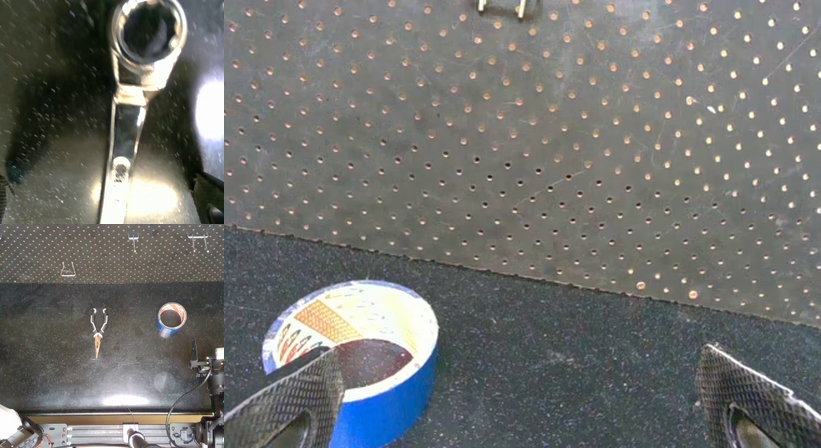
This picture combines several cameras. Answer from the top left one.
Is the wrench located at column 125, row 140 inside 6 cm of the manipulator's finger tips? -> yes
